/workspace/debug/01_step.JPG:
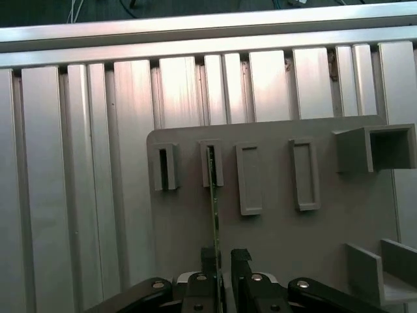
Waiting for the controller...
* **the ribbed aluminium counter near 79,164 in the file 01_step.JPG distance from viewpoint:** 22.2 cm
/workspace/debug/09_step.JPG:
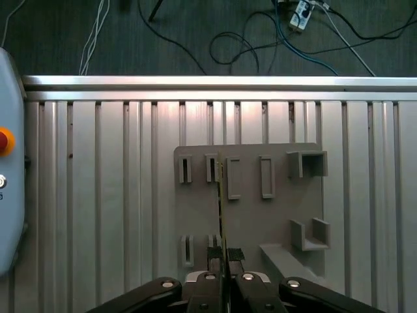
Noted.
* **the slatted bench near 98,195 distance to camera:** 36.5 cm
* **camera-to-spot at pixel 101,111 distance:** 36.7 cm
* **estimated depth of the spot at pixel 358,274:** 37.4 cm
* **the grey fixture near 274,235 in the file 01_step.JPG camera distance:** 21.6 cm
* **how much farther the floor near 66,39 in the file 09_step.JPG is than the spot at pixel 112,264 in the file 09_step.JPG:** 84.8 cm
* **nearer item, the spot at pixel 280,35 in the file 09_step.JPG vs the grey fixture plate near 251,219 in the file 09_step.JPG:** The grey fixture plate near 251,219 in the file 09_step.JPG
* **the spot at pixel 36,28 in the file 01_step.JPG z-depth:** 22.2 cm
